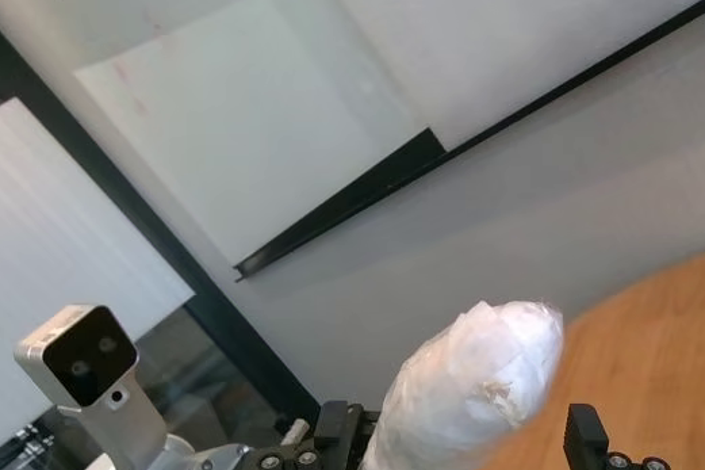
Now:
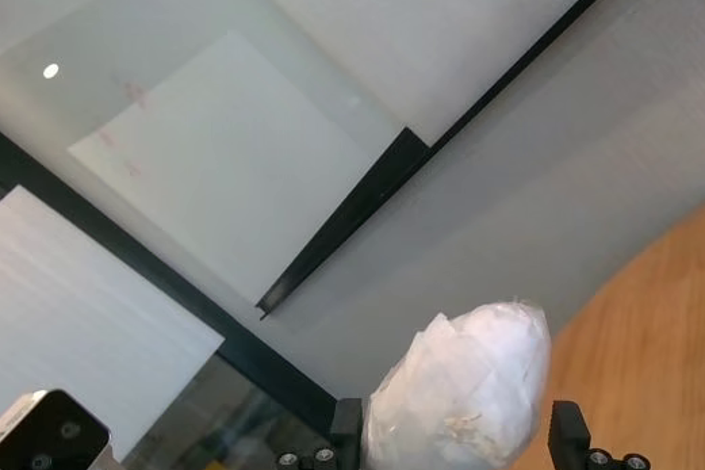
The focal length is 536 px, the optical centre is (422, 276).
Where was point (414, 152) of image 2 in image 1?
[431, 153]
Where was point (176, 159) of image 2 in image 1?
[189, 107]
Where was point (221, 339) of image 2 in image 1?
[191, 293]
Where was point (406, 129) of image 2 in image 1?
[428, 130]
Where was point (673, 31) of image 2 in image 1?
[694, 97]
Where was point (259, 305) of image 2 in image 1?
[237, 267]
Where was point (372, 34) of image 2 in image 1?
[418, 35]
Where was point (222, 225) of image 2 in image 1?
[220, 182]
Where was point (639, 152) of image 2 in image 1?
[640, 198]
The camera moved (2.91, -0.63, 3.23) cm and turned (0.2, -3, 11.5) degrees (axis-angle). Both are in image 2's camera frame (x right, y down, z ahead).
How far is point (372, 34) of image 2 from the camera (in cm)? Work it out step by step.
Same point in image 1: (418, 35)
Lens distortion: small
Corrected for the turn = (418, 35) rotated by (-0.2, 3, -11.5) degrees = (398, 40)
Disparity in x = 398 - 372 = 26 px
Pixels from centre = 398 - 422 = -24 px
Depth = (focal length * move right - pixels from centre * move ahead) / disparity = (536 * 2.91 - (-24) * 3.23) / 26 = (1559.76 - (-77.52)) / 26 = 1637.28 / 26 = 63.0 cm
